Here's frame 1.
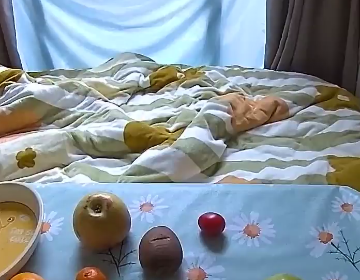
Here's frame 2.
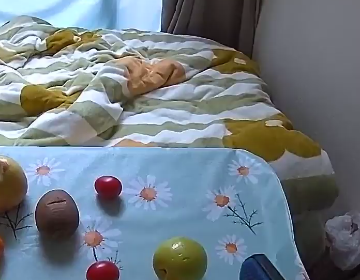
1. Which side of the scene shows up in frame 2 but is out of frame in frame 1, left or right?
right
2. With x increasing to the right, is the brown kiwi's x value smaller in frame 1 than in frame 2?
no
